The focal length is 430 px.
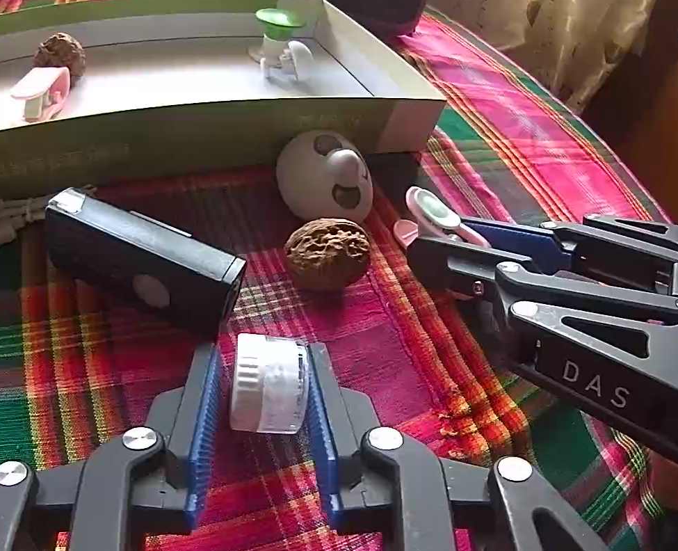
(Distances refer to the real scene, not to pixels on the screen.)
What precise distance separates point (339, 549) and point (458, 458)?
0.168 ft

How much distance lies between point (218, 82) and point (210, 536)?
0.744 ft

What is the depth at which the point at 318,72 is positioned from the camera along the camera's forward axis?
26.4cm

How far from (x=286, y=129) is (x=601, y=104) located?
2.918 ft

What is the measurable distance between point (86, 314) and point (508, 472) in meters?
0.128

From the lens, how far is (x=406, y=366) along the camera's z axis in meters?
0.150

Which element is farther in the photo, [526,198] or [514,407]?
[526,198]

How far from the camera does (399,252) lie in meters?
0.183

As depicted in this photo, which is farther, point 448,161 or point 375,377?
point 448,161

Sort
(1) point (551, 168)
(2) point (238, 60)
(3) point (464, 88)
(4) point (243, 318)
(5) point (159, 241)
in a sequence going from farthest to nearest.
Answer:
(3) point (464, 88) > (1) point (551, 168) > (2) point (238, 60) > (4) point (243, 318) > (5) point (159, 241)

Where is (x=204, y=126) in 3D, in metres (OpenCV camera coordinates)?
(-0.052, -0.059, 0.155)

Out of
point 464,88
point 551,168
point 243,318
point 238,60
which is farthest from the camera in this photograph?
point 464,88

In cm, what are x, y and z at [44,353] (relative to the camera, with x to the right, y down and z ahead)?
(-9.0, 2.6, 10.9)

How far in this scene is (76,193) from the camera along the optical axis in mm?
118

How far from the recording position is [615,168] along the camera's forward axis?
0.350m

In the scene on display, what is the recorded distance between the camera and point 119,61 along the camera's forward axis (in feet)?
0.699

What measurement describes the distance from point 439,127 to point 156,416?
24.5 centimetres

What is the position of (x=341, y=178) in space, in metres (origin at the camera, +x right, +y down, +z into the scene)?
(0.002, -0.039, 0.171)

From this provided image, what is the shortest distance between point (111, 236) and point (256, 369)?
58mm

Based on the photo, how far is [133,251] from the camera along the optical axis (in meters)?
0.113

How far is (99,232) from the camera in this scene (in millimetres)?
112

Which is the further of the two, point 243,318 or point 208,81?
point 208,81

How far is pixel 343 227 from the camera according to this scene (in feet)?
0.486
